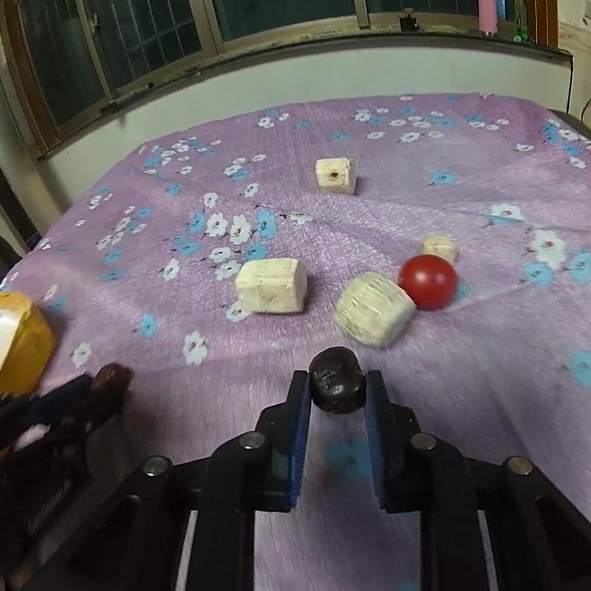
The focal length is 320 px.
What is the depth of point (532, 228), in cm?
16.7
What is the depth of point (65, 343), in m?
0.191
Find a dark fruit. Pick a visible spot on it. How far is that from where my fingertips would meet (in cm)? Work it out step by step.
Where the fingertips would meet: pixel (337, 389), depth ≈ 12.9 cm
Dark fruit: pixel (337, 387), depth ≈ 10.8 cm
Ahead = object depth − fingertip depth = 10.8 − 12.9 = -2.1 cm
Right of the fingertips ≈ 0.0 cm
Down from the fingertips ≈ -0.7 cm
Distance = √(ahead² + right² + down²) = √((-2.1)² + 0.0² + (-0.7)²) = 2.2 cm
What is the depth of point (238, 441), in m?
0.077
